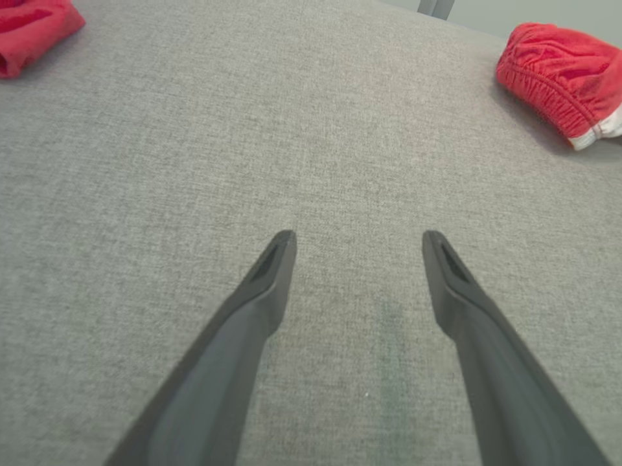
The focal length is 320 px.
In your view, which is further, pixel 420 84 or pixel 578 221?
pixel 420 84

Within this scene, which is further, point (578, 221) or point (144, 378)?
point (578, 221)

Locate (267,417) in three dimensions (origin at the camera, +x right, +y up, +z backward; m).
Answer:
(-0.014, -0.060, -0.106)

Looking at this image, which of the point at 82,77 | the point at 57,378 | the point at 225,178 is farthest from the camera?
the point at 82,77

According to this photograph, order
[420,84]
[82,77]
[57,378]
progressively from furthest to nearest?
[420,84]
[82,77]
[57,378]

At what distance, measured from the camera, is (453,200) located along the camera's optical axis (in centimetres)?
15.4

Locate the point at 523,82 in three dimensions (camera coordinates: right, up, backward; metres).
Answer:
(0.149, 0.106, -0.199)

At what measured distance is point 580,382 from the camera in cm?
11.8

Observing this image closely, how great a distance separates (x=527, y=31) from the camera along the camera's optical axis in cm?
20.0

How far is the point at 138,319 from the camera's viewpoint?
115 millimetres

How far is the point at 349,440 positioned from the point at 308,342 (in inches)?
1.36

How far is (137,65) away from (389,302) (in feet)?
0.600

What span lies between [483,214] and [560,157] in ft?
0.309

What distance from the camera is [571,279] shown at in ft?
0.456

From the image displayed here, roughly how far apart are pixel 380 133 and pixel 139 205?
0.124 m

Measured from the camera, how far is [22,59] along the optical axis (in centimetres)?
15.3

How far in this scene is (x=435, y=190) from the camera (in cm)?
15.7

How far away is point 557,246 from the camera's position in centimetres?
14.8

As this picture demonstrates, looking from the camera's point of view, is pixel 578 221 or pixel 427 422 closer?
pixel 427 422

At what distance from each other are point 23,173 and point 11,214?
2.0cm

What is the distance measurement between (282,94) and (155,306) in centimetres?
12.9

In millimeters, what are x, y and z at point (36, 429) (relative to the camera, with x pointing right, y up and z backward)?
(-81, -58, -99)

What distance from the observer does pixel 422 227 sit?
14.4cm
